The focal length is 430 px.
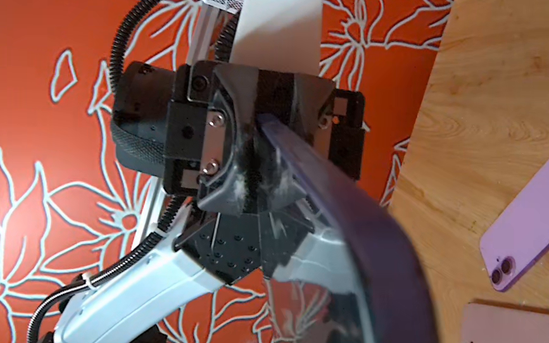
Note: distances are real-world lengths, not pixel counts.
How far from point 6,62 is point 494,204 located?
2.596ft

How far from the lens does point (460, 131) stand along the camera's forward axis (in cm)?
62.0

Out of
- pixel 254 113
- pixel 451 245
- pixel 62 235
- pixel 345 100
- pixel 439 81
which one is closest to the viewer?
pixel 254 113

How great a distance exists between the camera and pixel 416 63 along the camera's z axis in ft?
2.655

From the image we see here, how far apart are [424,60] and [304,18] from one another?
0.680 meters

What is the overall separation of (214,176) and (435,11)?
2.491ft

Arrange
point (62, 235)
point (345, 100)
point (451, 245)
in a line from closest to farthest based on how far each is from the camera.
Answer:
point (345, 100) < point (451, 245) < point (62, 235)

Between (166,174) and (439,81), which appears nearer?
(166,174)

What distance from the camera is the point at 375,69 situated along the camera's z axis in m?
0.806

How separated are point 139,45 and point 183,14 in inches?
3.63

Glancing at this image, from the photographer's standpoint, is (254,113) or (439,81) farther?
(439,81)

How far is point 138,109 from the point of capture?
0.940ft

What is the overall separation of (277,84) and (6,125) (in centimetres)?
74.0

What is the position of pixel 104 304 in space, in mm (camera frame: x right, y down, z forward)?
(-138, 100, 382)

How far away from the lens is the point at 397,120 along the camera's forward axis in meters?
0.828

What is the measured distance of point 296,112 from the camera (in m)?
0.188

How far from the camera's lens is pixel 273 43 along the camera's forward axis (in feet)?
0.701

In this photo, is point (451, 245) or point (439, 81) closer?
point (451, 245)

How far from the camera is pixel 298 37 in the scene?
213 mm

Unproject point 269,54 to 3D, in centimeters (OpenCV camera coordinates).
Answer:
(-0.2, -5.8, 21.6)

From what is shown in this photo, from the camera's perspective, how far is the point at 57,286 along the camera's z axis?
83.4 centimetres

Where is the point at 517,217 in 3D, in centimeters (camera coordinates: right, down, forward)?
(26.9, 4.6, 44.9)

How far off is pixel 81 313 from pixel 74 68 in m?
0.497
